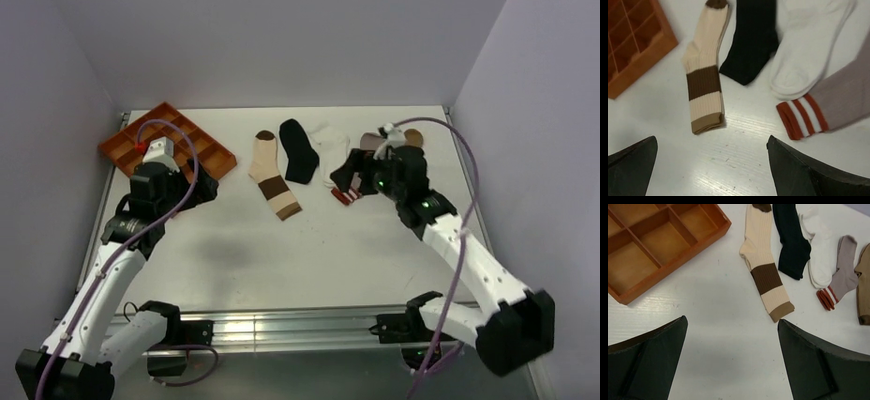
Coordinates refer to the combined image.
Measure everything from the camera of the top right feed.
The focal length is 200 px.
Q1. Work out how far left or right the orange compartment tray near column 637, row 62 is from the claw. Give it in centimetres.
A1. left 20.3

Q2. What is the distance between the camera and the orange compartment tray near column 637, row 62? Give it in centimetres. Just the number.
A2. 49.3

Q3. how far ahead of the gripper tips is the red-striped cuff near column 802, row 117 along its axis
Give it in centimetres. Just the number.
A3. 12.2

